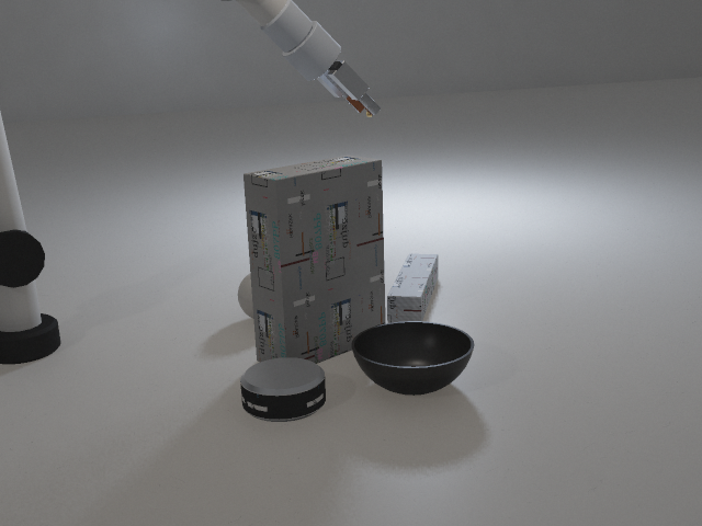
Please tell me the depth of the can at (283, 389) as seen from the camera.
78.8 cm
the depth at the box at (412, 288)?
105.9 cm
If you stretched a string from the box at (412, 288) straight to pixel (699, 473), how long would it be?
45.4 cm
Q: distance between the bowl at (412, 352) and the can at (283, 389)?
18.3 cm
